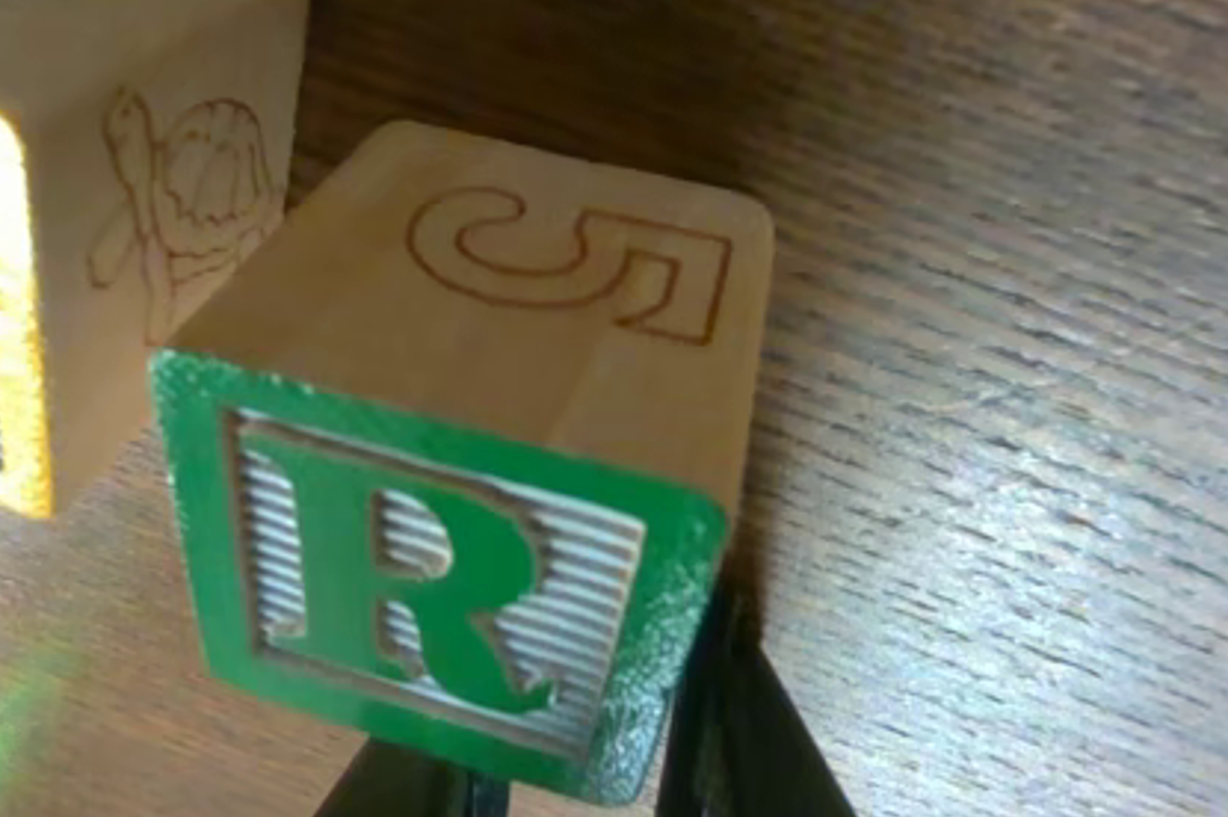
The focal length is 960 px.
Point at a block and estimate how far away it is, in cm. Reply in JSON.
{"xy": [454, 389], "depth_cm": 4.9}
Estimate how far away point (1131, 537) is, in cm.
7.6
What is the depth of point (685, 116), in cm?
6.5
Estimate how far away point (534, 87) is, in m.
0.067
